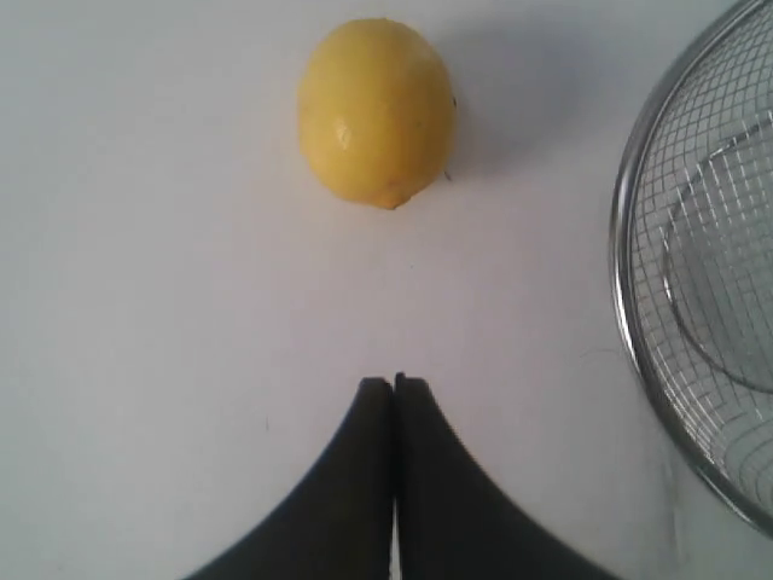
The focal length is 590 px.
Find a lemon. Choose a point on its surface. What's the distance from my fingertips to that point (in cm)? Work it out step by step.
Where the fingertips would meet: at (392, 421), depth: about 12.0 cm
Lemon: at (376, 111), depth: about 19.5 cm
Forward = object depth - fingertip depth = 19.5 - 12.0 = 7.5 cm
Right of the fingertips: about -0.4 cm
Down from the fingertips: about -8.2 cm
Distance = sqrt(forward^2 + right^2 + down^2) = sqrt(7.5^2 + (-0.4)^2 + (-8.2)^2) = 11.1 cm
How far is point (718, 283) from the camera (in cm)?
24.2
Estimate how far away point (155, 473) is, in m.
0.23
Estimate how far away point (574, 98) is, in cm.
26.3
